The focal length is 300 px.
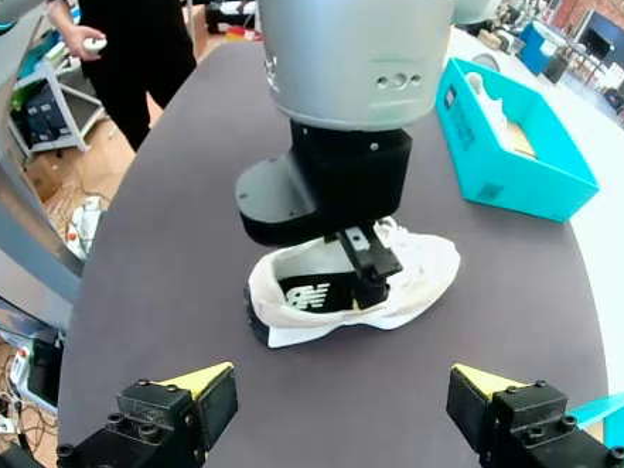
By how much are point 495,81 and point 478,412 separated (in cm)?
82.0

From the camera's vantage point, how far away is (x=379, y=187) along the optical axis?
18.7 cm

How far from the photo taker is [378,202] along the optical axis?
0.198 metres

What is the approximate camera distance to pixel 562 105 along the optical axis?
2.723 metres

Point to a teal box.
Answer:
(515, 147)

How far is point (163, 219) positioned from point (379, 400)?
413 millimetres

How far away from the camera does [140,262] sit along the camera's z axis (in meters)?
0.397

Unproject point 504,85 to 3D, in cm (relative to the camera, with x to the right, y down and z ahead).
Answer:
(49.3, -41.4, 60.0)

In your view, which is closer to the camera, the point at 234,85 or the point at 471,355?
the point at 471,355

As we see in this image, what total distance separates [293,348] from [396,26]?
347mm

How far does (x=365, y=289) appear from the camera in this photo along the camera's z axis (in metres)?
0.246

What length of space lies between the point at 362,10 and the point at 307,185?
0.119 m

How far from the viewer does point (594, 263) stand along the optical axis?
46.5 centimetres

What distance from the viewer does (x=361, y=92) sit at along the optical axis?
120 millimetres

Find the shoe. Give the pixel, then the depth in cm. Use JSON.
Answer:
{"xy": [428, 273], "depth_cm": 34.0}

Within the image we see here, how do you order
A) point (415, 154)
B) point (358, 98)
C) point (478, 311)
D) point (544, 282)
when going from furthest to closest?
point (415, 154) → point (544, 282) → point (478, 311) → point (358, 98)

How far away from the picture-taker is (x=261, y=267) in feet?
0.948

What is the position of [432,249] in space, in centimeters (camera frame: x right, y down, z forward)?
(15.6, 1.9, 36.4)
